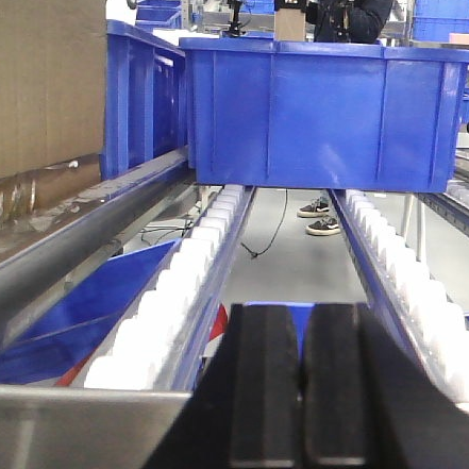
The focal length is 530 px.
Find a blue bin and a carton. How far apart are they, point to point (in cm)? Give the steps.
Blue bin: pixel (327, 114), depth ≈ 62.8 cm
Carton: pixel (18, 76), depth ≈ 34.1 cm
Offset in the image plane ≈ 21.8 cm
Depth offset = 62.8 − 34.1 = 28.7 cm
Straight-line distance = √(offset in the image plane² + depth offset²) = √(21.8² + 28.7²) = 36.0 cm
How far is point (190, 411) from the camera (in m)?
0.08
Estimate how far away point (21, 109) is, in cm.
34.9
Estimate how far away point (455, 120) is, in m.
0.64
